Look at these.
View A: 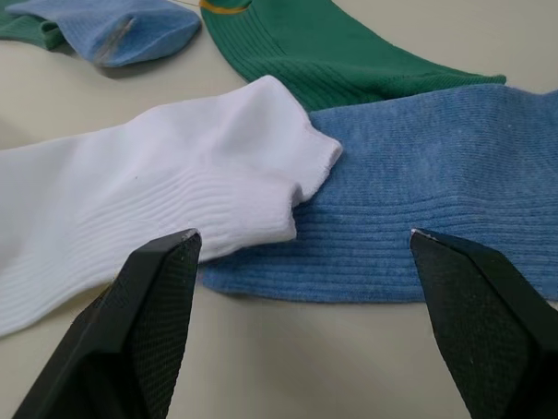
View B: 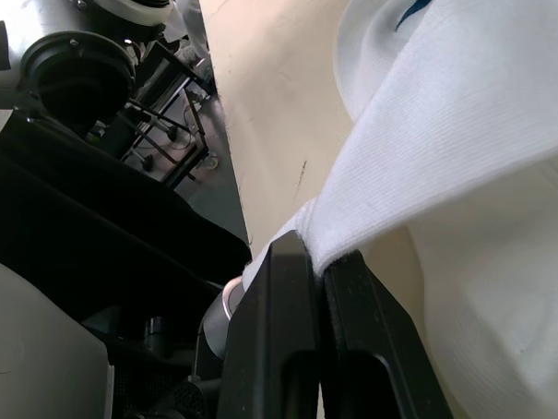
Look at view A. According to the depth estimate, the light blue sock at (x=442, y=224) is twelve centimetres from the camera.
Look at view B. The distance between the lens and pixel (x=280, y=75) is twenty-five centimetres.
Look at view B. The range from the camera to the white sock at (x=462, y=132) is seven centimetres.
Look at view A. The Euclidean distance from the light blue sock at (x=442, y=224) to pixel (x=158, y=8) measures twenty-five centimetres.
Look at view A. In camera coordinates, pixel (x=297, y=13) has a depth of twenty-four centimetres.
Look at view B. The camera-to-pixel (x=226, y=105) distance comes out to twenty-nine centimetres.
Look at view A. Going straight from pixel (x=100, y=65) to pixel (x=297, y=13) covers fourteen centimetres.
